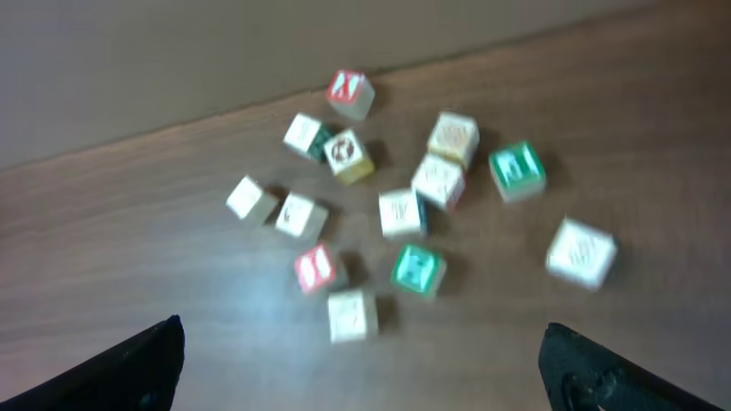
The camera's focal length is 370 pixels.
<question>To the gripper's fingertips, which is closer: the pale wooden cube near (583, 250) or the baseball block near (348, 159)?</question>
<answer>the pale wooden cube</answer>
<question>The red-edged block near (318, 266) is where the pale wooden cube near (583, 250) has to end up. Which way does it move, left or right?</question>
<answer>left</answer>
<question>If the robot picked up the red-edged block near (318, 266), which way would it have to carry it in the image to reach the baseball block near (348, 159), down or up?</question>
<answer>up</answer>
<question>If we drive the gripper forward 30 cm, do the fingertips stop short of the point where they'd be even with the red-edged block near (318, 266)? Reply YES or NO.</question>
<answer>NO</answer>
